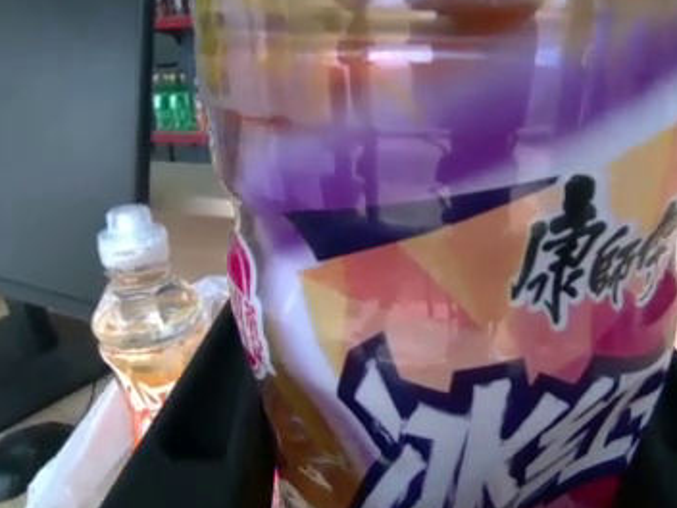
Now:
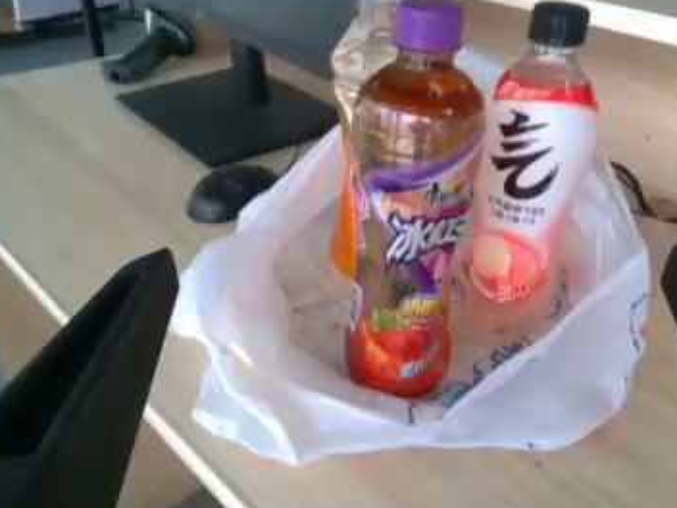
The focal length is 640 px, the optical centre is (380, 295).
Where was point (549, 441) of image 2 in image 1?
out of view
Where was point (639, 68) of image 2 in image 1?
hidden
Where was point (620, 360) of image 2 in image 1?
out of view
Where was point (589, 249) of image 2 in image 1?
hidden
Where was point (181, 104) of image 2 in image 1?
out of view
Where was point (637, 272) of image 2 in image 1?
hidden
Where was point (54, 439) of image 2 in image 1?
on the gripper
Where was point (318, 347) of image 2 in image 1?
out of view
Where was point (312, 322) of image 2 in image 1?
out of view
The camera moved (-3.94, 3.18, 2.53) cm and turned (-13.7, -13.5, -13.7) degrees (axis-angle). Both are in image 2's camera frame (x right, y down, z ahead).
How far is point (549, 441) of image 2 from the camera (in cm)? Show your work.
In image 1: out of view, so can't triangulate
Depth by eye ≈ 33.2 cm
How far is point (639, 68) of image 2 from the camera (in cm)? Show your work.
In image 1: hidden, so can't triangulate
Depth by eye ≈ 55.7 cm
